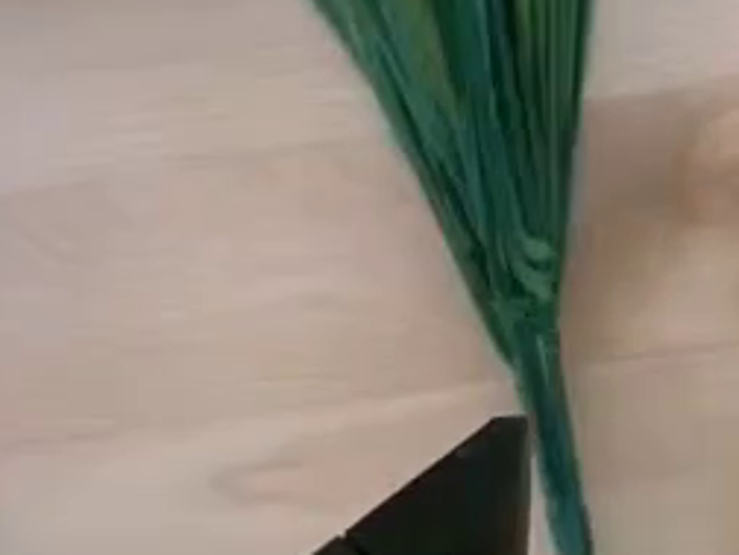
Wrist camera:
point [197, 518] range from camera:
0.18 m
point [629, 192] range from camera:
0.16 m
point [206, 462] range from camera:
0.18 m
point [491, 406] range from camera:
0.17 m
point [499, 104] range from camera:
0.16 m
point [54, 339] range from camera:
0.18 m
